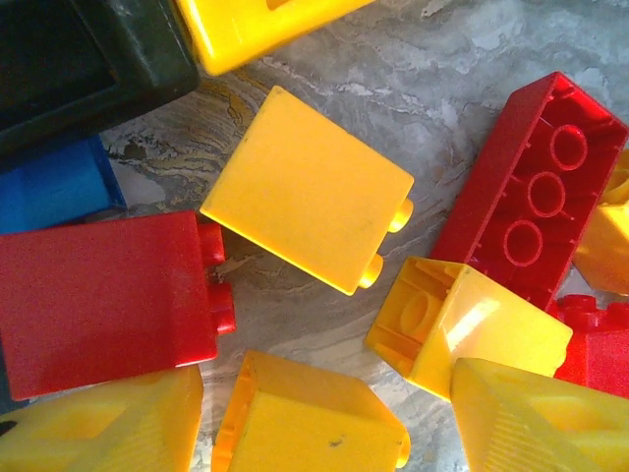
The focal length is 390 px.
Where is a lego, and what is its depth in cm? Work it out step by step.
Pixel: (305, 187)
Edge pixels: (236, 148), (385, 237)
Span in pixels = √((385 - 236)² + (237 - 148)²) = 174 px
True span ≈ 3.8 cm
Depth = focal length × true span / span in pixels = 390 × 3.8 / 174 = 8.5 cm
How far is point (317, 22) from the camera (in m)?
0.085
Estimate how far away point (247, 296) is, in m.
0.113
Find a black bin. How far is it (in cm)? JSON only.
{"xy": [89, 59], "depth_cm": 6.9}
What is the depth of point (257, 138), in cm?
8.1
